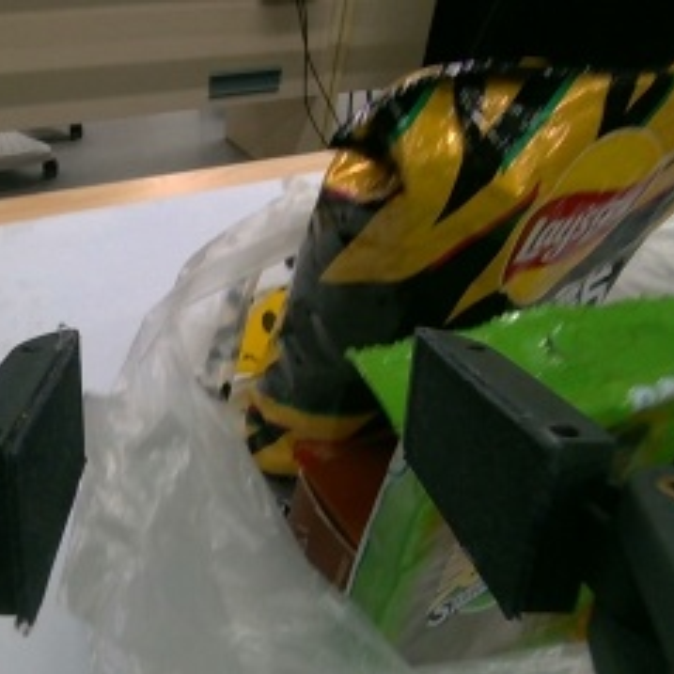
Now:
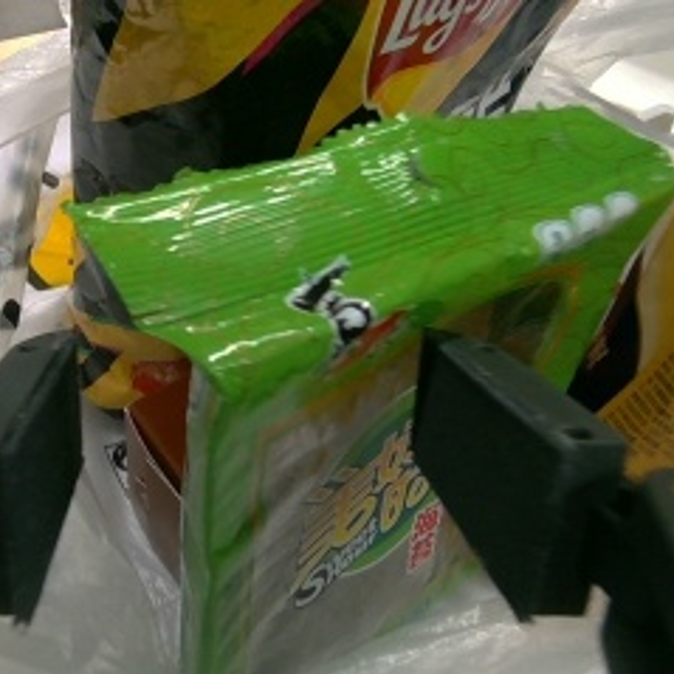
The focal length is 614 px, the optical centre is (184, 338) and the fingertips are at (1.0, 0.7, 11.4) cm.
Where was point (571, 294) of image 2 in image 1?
[655, 432]
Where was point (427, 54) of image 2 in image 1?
[544, 262]
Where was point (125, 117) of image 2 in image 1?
[346, 284]
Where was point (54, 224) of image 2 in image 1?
[249, 331]
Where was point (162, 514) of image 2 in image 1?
[322, 553]
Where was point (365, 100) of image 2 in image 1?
[500, 286]
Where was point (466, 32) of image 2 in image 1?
[571, 249]
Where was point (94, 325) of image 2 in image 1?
[273, 406]
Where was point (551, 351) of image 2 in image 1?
[639, 467]
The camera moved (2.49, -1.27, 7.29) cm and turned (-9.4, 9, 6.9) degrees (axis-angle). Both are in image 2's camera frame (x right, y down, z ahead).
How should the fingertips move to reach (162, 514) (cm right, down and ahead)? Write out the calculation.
Match in image 1: (322, 553)
Lens distortion: small
Without the rotation = (322, 553) rotated by (9.4, -9, -6.9) degrees = (237, 430)
Parallax in y = 430 − 514 = -84 px
Pixels from centre = 430 − 338 = 92 px
Depth = (focal length × move down − pixels from centre × move ahead) / parallax = (614 × (-1.27) − 92 × 7.29) / (-84) = (-779.78 − 670.68) / (-84) = -1450.46 / (-84) = 17.3 cm
Right of the camera = (x − centre x) × depth / focal length = (162 − 184) × 17.3 / 614 = -0.6 cm
Down from the camera = (y − centre y) × depth / focal length = (514 − 338) × 17.3 / 614 = 5.0 cm
Offset = (right, down, depth) − fingertips = (-0.6, 5.0, 17.3) − (1.0, 0.7, 11.4) = (-1.6, 4.3, 5.9) cm
Between the fingers? no
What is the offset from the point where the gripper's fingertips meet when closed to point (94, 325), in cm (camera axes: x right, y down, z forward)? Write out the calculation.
Match in image 1: (273, 406)
Lens distortion: small
Without the rotation = (273, 406) rotated by (9.4, -9, -6.9) degrees = (177, 300)
Parallax in x = 177 − 94 = 83 px
Pixels from centre = 177 − 184 = -7 px
Depth = (focal length × move right − pixels from centre × move ahead) / parallax = (614 × 2.49 − (-7) × 7.29) / 83 = (1528.86 − (-51.03)) / 83 = 1579.89 / 83 = 19.0 cm
Right of the camera = (x − centre x) × depth / focal length = (94 − 184) × 19.0 / 614 = -2.8 cm
Down from the camera = (y − centre y) × depth / focal length = (325 − 338) × 19.0 / 614 = -0.4 cm
Offset = (right, down, depth) − fingertips = (-2.8, -0.4, 19.0) − (1.0, 0.7, 11.4) = (-3.8, -1.1, 7.6) cm
Between the fingers? no
